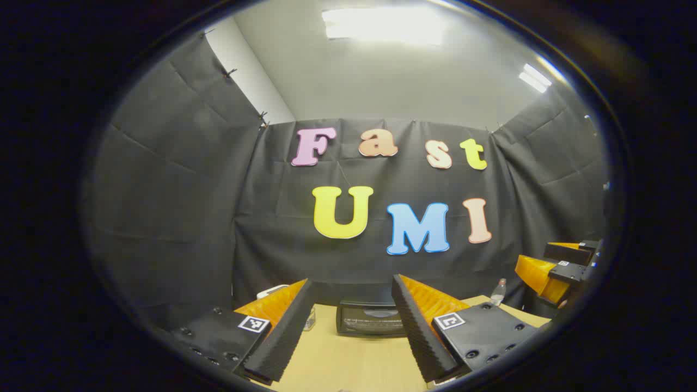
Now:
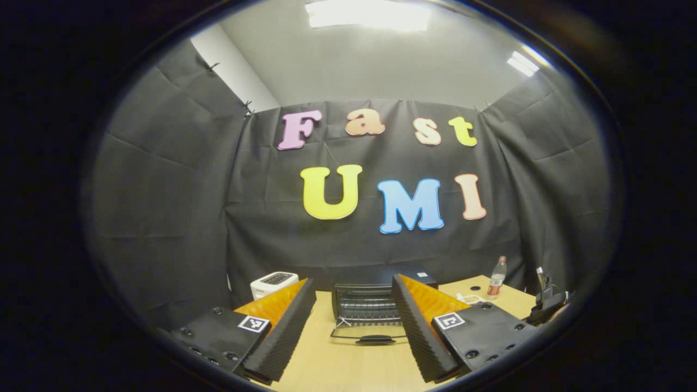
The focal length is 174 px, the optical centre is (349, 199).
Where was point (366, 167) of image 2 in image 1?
[377, 190]
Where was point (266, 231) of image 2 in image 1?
[275, 244]
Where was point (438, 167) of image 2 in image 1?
[447, 192]
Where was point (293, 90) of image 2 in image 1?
[309, 104]
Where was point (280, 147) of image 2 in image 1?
[293, 163]
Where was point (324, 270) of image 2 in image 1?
[330, 286]
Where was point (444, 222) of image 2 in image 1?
[450, 245]
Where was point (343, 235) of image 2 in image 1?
[351, 254]
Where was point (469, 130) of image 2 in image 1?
[480, 153]
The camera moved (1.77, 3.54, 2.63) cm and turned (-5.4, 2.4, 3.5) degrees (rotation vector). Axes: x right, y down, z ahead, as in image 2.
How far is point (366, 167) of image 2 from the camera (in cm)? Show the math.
Same point in image 1: (377, 190)
Lens distortion: small
Corrected for the turn = (377, 190) rotated by (5.4, -2.4, -3.5) degrees = (369, 172)
Disparity in y = 172 − 167 = 5 px, too small to triangulate
Depth ≈ 98.4 cm
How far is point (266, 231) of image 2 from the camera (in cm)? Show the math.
Same point in image 1: (275, 244)
Lens distortion: too large to triangulate
Depth ≈ 90.1 cm
